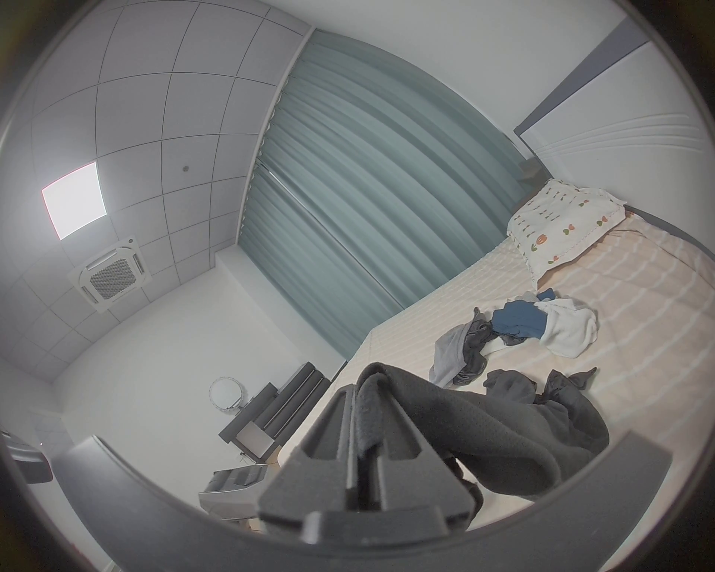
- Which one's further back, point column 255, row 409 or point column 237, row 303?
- point column 237, row 303
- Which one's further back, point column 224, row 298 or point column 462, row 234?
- point column 224, row 298
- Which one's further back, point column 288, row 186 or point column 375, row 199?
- point column 288, row 186
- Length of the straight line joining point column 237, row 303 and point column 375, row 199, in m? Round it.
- 2.8 m
